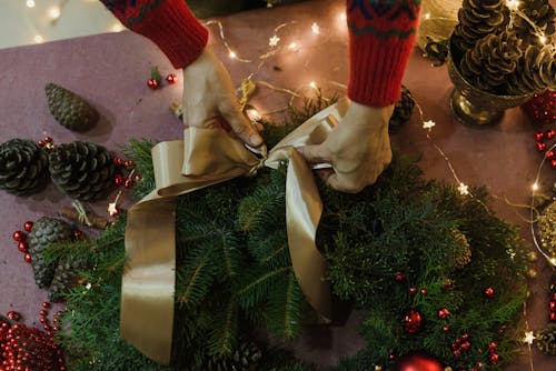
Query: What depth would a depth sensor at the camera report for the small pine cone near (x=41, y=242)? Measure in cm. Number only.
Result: 102.6
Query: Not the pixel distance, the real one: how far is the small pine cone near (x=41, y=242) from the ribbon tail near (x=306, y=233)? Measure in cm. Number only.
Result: 35.9
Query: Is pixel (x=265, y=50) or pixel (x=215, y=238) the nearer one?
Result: pixel (x=215, y=238)
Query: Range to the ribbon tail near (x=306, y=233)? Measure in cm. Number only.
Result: 87.6
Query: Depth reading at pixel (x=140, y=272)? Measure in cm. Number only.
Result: 90.5
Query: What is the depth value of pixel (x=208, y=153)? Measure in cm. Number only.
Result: 91.0
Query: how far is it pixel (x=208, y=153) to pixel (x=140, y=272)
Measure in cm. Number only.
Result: 15.1
